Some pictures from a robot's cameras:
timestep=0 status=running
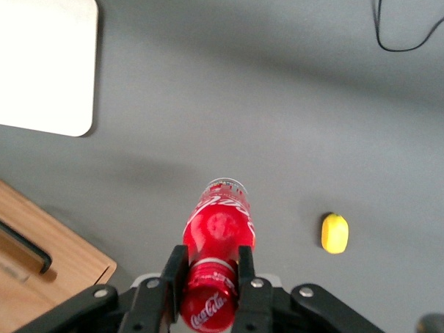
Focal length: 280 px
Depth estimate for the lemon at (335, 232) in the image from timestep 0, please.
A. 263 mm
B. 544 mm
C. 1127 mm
B. 544 mm
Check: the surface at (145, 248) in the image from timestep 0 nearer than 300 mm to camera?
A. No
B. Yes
A. No
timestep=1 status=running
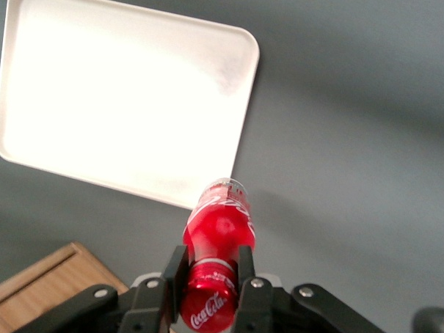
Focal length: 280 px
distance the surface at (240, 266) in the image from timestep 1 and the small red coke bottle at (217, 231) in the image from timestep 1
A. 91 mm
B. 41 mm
B. 41 mm
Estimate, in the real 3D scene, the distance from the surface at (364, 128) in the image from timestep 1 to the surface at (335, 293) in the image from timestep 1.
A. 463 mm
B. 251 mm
B. 251 mm
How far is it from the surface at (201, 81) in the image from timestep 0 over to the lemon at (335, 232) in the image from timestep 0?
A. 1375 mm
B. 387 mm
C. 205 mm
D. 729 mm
B. 387 mm
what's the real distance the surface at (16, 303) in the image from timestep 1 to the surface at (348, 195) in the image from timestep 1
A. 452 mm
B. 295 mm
A. 452 mm
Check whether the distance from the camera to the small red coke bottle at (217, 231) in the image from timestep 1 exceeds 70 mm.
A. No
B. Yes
B. Yes
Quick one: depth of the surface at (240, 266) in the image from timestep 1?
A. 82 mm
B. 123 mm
B. 123 mm
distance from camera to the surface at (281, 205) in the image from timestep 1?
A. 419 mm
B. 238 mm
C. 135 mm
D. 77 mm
A. 419 mm
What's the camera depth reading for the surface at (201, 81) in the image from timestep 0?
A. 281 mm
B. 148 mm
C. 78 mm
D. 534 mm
D. 534 mm
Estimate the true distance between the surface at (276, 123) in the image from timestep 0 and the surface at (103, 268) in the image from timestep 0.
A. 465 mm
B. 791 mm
A. 465 mm
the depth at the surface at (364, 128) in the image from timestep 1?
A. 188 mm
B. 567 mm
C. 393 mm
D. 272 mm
C. 393 mm
